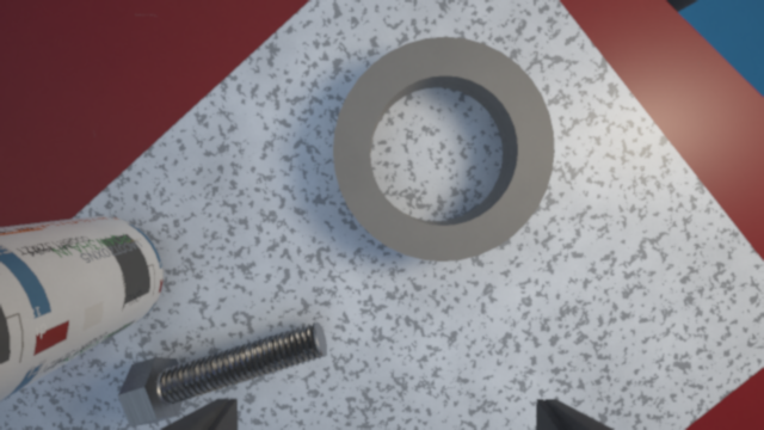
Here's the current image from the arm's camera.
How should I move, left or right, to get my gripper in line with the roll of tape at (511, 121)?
Right
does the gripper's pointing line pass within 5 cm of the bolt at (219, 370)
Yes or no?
No
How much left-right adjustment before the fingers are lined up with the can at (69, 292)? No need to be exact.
Left: 13 cm
